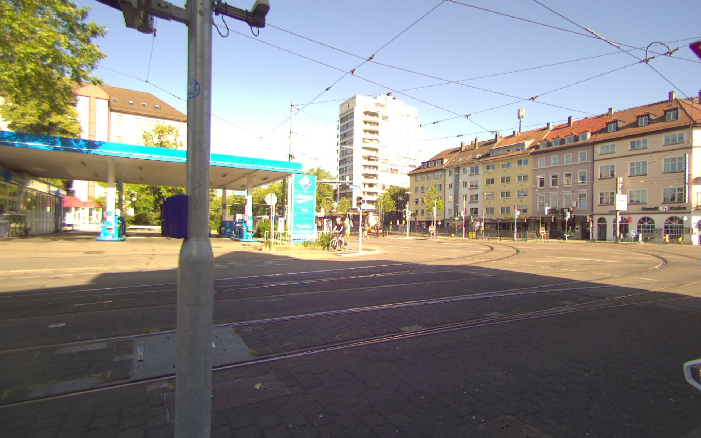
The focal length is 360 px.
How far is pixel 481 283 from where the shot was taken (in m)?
8.08

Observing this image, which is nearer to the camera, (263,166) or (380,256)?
(380,256)

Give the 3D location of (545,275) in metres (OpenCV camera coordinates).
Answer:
(5.21, 1.39, 9.73)

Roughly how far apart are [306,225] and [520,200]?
5596 cm

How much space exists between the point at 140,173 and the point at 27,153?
8.48 meters

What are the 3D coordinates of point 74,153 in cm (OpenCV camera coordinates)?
(-1528, -359, 1970)

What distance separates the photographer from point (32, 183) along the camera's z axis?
27272mm

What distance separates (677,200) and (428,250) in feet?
154

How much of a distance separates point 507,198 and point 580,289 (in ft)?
212

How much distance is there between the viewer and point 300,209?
19.8 meters

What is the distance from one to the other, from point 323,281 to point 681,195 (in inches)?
2207

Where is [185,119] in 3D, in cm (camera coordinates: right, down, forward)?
(-73, -43, 157)

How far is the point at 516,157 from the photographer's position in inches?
2615

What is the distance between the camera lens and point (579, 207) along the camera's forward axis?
5615 cm

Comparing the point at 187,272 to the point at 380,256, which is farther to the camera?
the point at 380,256

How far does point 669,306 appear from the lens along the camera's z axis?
628 centimetres

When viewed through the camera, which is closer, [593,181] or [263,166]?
[263,166]

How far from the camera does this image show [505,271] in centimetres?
1032

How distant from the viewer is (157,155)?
20.0 m

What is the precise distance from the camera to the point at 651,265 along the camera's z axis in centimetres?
1251

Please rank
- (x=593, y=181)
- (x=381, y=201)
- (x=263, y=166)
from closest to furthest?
(x=263, y=166), (x=593, y=181), (x=381, y=201)

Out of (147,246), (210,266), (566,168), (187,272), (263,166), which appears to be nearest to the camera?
(187,272)

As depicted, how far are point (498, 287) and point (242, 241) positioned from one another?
17.9 m
